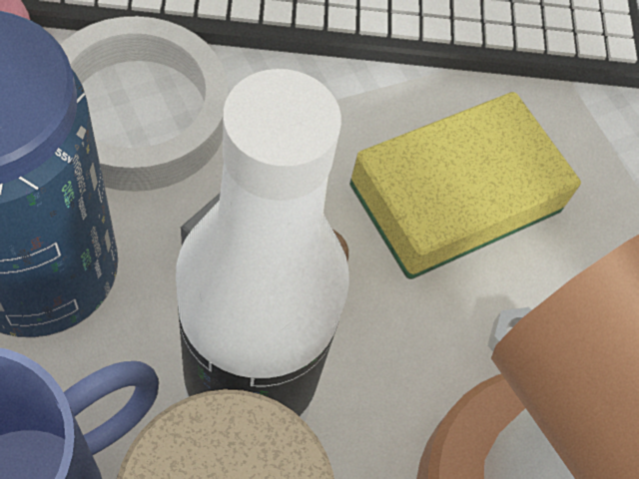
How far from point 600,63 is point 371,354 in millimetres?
234

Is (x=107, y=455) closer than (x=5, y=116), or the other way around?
(x=5, y=116)

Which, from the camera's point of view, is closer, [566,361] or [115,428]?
[566,361]

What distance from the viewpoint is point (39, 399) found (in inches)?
14.07

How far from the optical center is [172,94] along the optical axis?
50.7cm

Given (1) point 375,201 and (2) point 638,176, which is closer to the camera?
(1) point 375,201

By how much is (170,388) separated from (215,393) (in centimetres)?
15.1

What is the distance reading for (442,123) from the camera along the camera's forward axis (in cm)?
47.8

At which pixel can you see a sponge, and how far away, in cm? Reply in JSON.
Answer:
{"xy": [461, 184], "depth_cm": 46.1}

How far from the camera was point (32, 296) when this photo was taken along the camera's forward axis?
1.267 ft

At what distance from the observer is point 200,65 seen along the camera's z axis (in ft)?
1.603

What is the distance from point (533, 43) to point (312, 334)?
30.9 cm

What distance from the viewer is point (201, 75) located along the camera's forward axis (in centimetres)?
49.2

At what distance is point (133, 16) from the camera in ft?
1.681

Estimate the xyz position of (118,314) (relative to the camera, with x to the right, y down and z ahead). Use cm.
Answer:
(-10.0, 3.7, 44.1)

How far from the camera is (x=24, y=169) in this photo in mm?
312

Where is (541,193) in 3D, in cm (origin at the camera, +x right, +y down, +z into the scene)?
(11.6, -2.4, 46.4)

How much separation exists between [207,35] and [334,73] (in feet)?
0.255
